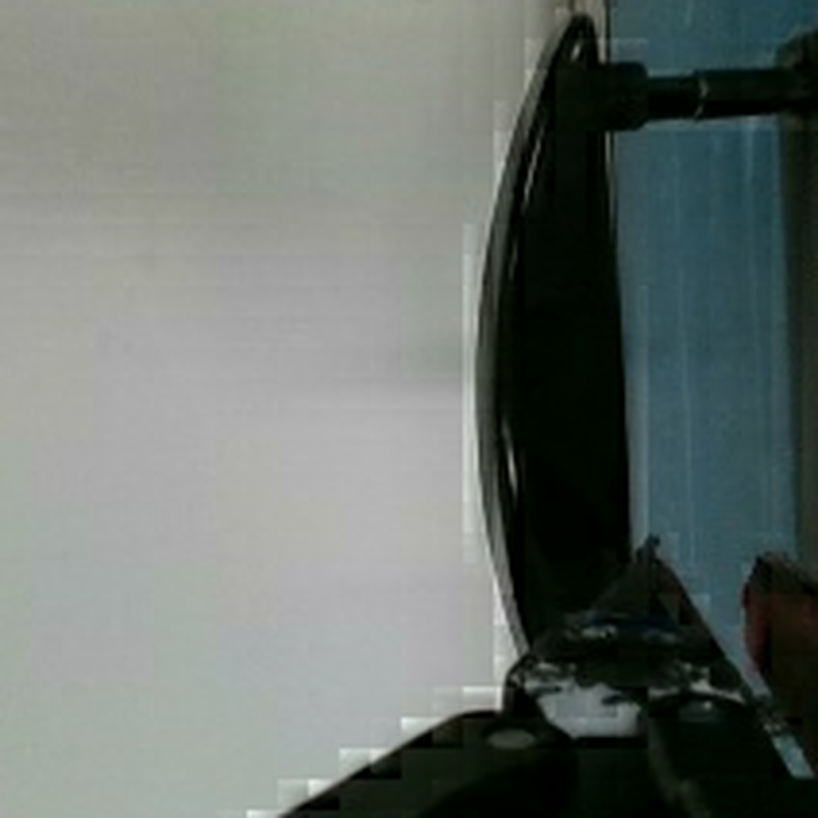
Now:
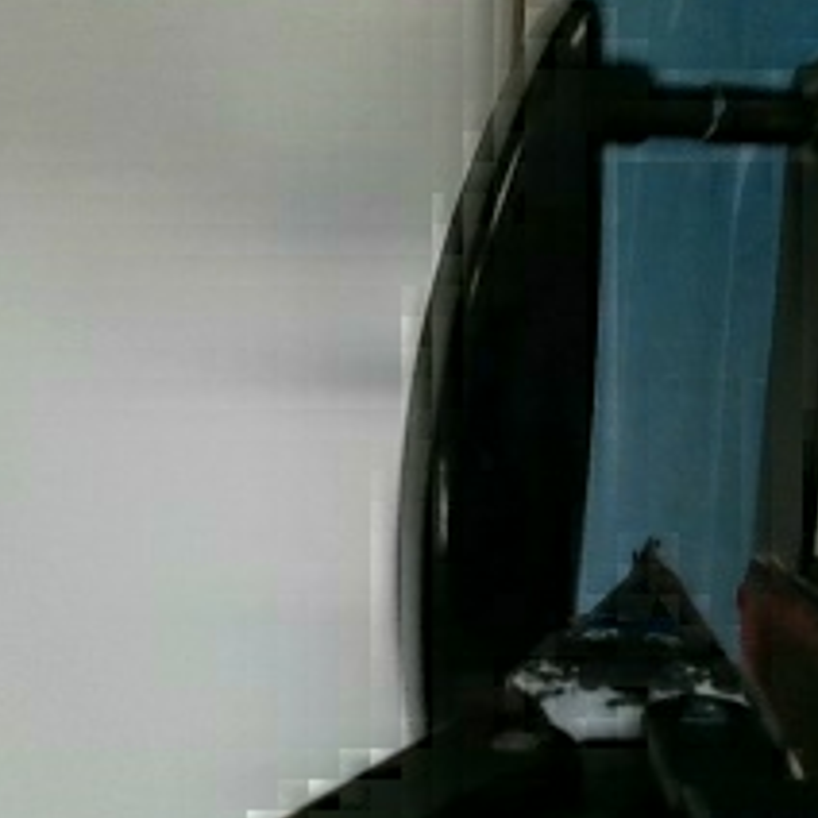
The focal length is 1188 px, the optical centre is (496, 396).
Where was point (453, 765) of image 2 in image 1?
on the gripper
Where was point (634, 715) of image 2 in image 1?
on the gripper
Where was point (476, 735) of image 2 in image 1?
on the gripper
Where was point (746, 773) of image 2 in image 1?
on the gripper
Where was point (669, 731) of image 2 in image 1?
on the gripper
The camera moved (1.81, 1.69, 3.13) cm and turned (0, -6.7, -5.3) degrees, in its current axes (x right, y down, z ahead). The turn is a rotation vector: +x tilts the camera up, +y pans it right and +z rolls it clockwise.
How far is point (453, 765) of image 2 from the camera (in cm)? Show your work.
Same point in image 1: it moves with the camera, so can't triangulate
Estimated depth: about 10.3 cm
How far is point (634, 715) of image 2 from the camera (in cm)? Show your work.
Same point in image 1: it moves with the camera, so can't triangulate
Estimated depth: about 11.5 cm
